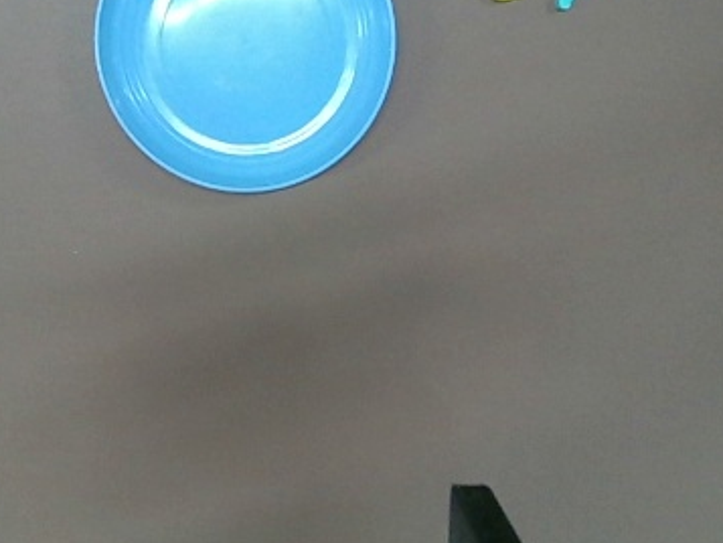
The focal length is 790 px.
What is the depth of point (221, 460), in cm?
59.3
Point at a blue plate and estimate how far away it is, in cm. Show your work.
Pixel: (244, 13)
Edge pixels: (96, 39), (393, 39)
Size in pixels = 393 - 96 = 297 px
True size ≈ 19.6 cm
Distance from the camera = focal length × true size / size in pixels = 790 × 19.6 / 297 = 52.1 cm
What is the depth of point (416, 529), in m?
0.608
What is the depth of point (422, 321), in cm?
57.7
